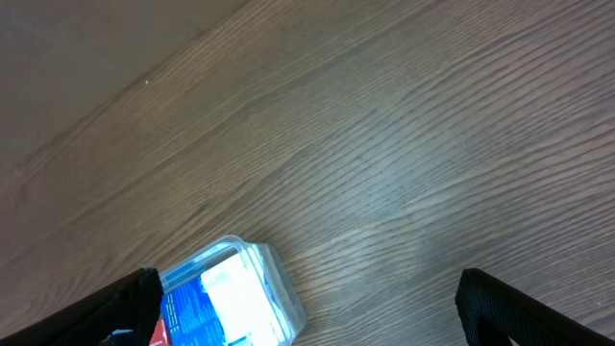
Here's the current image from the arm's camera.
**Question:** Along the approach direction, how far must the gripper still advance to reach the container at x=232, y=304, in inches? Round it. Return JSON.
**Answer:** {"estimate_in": 7}

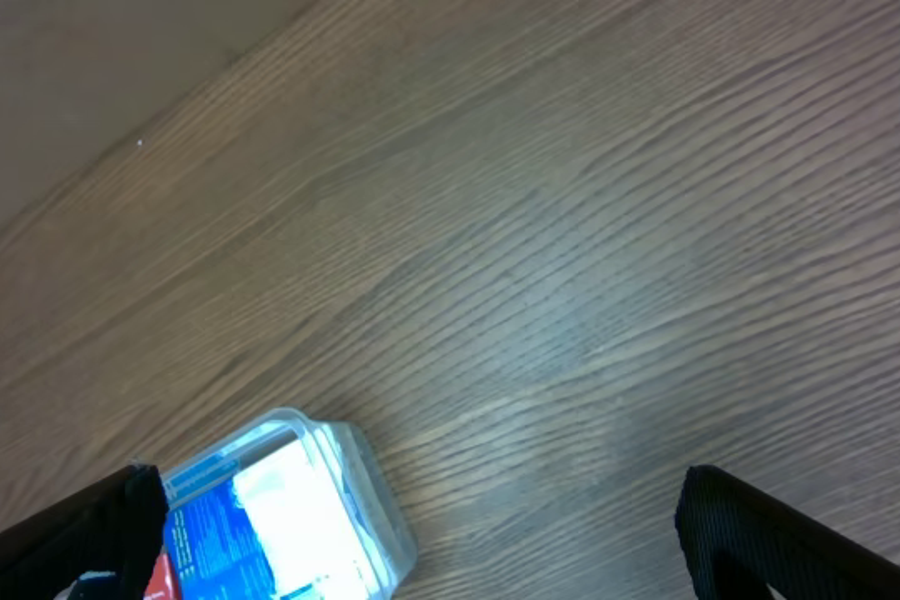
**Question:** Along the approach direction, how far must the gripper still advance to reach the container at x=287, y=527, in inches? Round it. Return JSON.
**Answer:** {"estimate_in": 7}

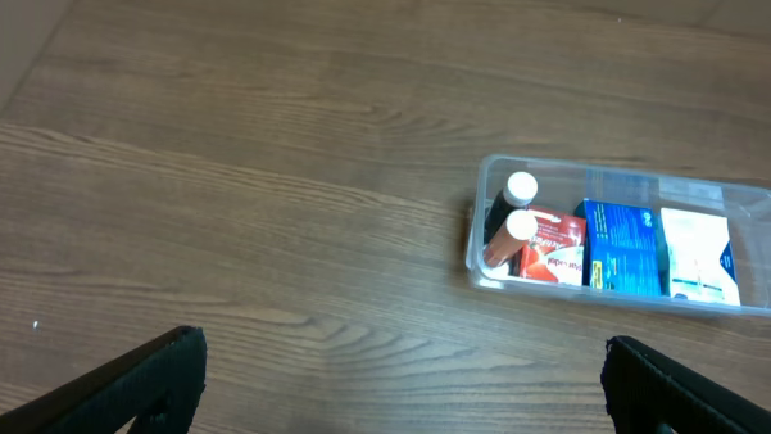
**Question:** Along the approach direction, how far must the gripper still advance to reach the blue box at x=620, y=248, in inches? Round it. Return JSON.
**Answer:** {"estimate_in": 13}

